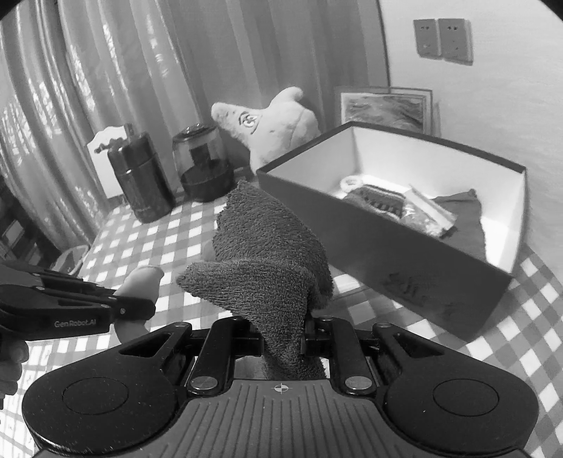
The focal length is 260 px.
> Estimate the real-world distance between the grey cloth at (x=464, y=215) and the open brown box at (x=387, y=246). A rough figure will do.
8 inches
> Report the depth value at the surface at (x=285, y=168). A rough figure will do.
16 inches
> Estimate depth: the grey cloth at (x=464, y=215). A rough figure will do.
13 inches
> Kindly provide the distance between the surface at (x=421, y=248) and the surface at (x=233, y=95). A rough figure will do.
21 inches
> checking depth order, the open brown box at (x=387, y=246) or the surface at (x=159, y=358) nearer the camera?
the surface at (x=159, y=358)
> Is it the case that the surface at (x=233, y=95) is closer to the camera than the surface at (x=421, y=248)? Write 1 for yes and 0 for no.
0
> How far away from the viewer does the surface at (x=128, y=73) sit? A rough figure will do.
40 inches
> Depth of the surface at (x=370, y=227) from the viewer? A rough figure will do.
10 inches
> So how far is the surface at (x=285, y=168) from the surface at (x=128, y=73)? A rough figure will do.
52 inches
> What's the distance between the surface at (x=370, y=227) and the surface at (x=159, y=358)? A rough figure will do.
9 inches
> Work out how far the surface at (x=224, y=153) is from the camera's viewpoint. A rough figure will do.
21 inches
